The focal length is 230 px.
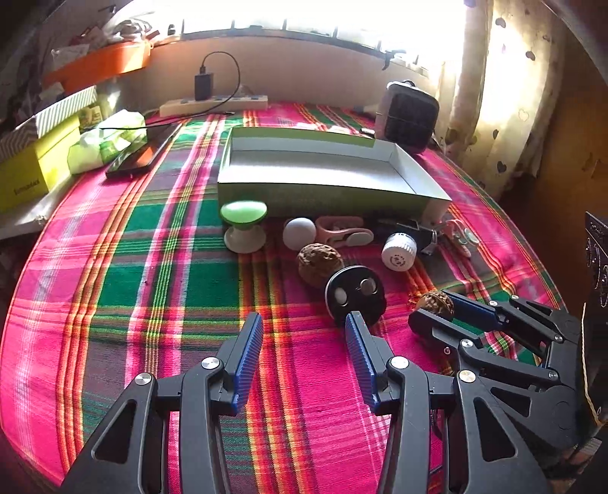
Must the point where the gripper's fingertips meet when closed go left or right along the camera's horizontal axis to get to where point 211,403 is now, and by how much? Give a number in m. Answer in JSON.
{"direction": "left", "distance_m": 0.029}

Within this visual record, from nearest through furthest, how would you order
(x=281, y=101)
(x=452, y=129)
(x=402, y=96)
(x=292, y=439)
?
(x=292, y=439), (x=402, y=96), (x=452, y=129), (x=281, y=101)

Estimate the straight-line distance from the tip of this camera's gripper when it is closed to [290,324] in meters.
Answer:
0.015

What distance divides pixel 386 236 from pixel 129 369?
0.220 metres

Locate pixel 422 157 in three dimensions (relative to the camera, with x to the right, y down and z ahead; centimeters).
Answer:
(24.4, -20.8, 40.7)

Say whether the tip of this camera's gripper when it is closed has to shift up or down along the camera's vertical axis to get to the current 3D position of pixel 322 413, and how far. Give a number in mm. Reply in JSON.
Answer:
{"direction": "down", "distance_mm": 50}

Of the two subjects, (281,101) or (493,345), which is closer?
(493,345)

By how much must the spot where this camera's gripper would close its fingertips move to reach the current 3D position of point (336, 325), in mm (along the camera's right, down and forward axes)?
(21, 9, 15)

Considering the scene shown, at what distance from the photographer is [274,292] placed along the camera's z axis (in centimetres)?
15.6

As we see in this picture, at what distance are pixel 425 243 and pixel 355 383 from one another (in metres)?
0.140

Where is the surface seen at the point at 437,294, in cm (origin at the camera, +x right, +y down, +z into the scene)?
(9.4, 2.5, 14.5)

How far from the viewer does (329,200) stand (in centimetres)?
19.5

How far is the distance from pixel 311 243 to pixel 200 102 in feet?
1.533

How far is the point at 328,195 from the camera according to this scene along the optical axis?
0.627 ft

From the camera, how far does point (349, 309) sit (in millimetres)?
138

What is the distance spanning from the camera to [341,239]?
187 mm

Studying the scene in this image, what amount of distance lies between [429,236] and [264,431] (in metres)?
0.202

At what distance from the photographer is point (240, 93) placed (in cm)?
43.5

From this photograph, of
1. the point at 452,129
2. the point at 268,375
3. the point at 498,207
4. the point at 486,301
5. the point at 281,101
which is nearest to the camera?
the point at 268,375

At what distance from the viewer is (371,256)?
19.3 cm

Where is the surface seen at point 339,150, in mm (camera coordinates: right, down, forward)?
(51, -155, 307)

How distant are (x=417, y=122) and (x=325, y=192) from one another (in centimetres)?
32.0

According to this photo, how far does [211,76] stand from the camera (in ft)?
1.256

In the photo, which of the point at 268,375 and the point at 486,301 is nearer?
the point at 268,375

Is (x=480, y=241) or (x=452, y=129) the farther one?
(x=452, y=129)

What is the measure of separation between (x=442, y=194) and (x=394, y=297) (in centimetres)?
15.4

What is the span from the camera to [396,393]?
0.210ft
